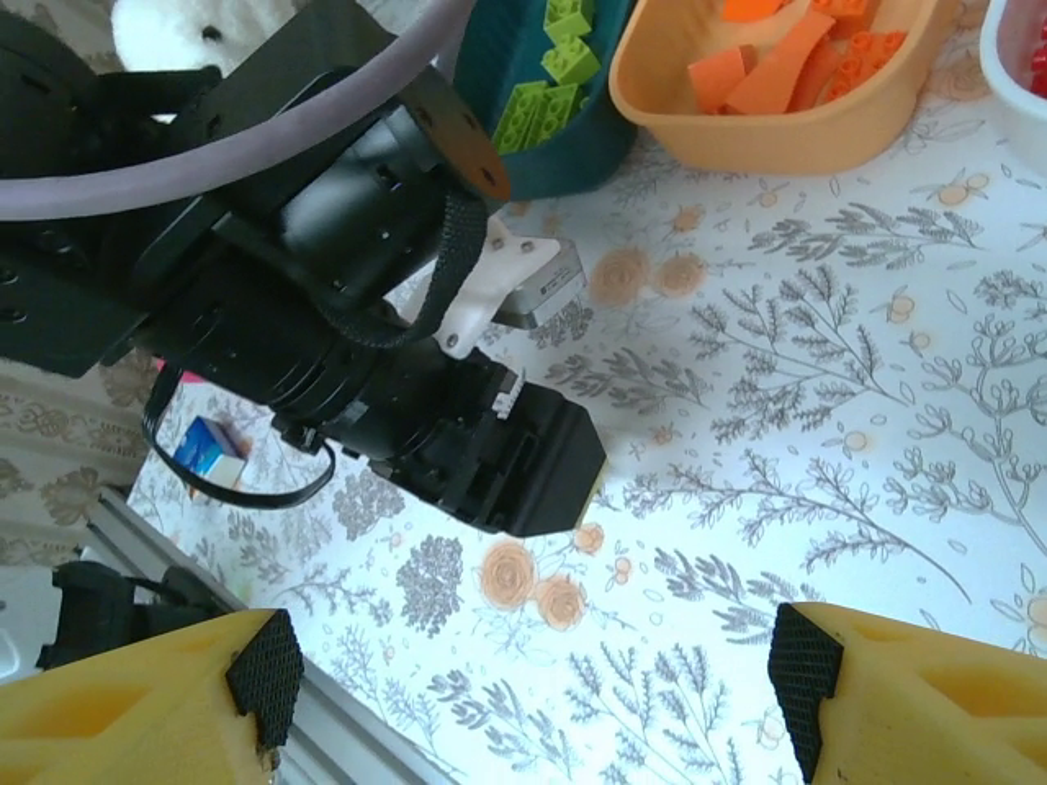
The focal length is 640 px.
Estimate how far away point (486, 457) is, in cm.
24.5
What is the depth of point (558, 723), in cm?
33.0
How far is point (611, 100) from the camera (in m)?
0.382
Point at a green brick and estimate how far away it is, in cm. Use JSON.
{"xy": [573, 64], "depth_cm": 46.1}
